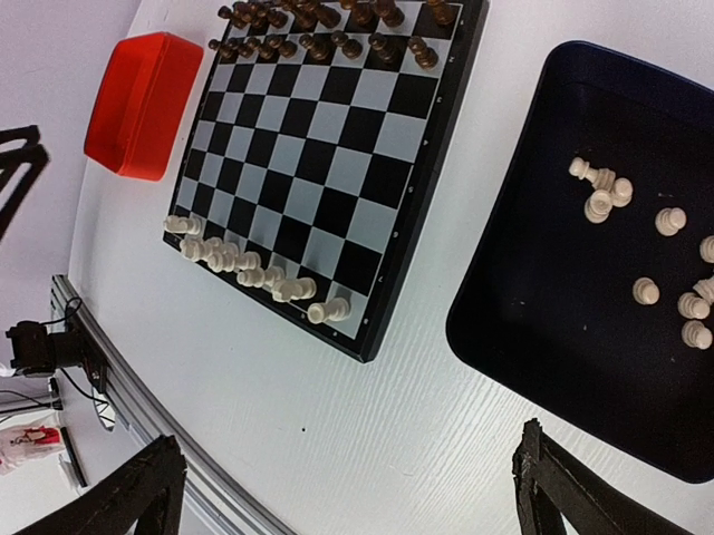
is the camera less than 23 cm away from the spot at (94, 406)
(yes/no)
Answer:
No
